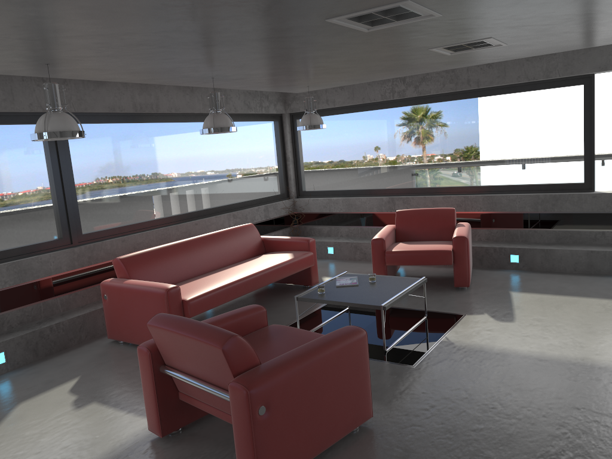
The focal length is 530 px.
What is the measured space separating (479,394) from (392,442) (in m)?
0.89

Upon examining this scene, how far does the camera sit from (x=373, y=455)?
319 cm

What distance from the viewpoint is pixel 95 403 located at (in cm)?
420

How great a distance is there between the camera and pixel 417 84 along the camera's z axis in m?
7.80

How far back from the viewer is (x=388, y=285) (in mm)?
5294

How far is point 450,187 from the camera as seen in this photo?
7.94 m

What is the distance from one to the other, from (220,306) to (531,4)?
4685 mm

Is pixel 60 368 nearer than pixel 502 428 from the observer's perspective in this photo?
No

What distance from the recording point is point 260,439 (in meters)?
2.81

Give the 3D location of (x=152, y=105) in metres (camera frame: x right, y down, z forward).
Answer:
(-1.97, -1.59, 6.78)

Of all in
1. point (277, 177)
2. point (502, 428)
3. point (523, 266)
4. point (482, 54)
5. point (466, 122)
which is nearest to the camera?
point (502, 428)

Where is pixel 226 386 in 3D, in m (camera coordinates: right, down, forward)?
(-0.46, 0.90, 3.03)

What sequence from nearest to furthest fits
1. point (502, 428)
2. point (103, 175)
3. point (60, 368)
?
1. point (502, 428)
2. point (60, 368)
3. point (103, 175)

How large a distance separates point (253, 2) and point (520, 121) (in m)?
5.52

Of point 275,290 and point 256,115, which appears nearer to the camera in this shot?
point 275,290

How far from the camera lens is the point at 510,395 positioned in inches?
148

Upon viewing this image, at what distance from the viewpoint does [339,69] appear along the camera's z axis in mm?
5652

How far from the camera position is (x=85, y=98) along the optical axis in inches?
236

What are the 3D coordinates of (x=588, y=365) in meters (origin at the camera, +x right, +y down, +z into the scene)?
(2.20, 1.06, 4.12)

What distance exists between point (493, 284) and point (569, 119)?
2441 mm

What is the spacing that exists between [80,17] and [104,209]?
12.7 feet

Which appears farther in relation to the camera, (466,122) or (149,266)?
(466,122)

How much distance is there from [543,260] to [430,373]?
3485mm
